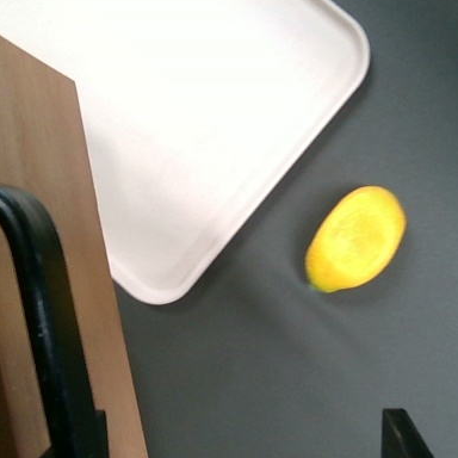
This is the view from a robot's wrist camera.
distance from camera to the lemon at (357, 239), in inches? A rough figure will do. ~13 inches
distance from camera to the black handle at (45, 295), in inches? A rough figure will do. ~4 inches
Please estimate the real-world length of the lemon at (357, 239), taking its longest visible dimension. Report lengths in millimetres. ~86 millimetres
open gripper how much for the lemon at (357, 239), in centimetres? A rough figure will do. ~6 centimetres
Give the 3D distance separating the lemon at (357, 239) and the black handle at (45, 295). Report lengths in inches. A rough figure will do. ~9 inches
